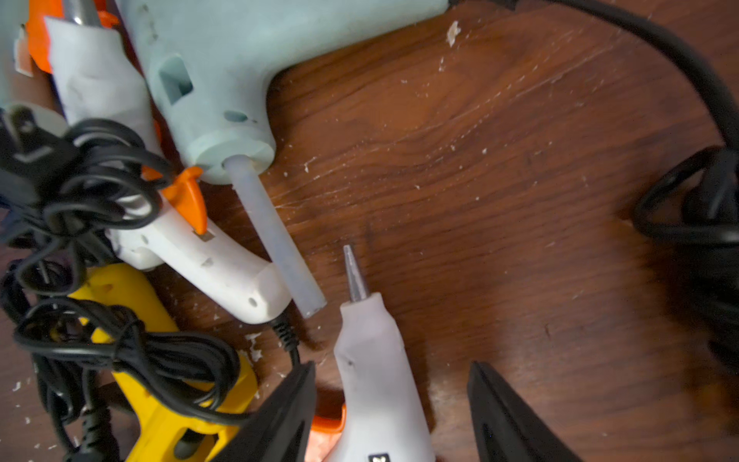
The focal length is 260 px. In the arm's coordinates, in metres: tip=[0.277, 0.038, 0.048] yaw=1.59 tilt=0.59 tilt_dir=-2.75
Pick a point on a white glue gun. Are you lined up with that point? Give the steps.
White glue gun: at (372, 343)
Going straight down, the gripper lands at: (404, 359)
Gap right in the image: about -0.013 m
Gap up in the image: about 0.007 m
Image right, in the arm's axes = (cos(yaw), sin(yaw)) = (cos(1.59), sin(1.59)) = (-0.019, 1.000)
Image up, in the arm's axes = (-sin(yaw), cos(yaw)) = (-1.000, -0.019)
Move = gap right * image right + gap up * image up = -0.013 * (-0.019, 1.000) + 0.007 * (-1.000, -0.019) = (-0.007, -0.013) m
Goal = tip + move = (0.277, 0.038) + (-0.007, -0.013) = (0.270, 0.025) m
Distance to move = sqrt((-0.007)^2 + (-0.013)^2) = 0.015 m
Lined up (within 0.02 m)? 0.015 < 0.02, so yes
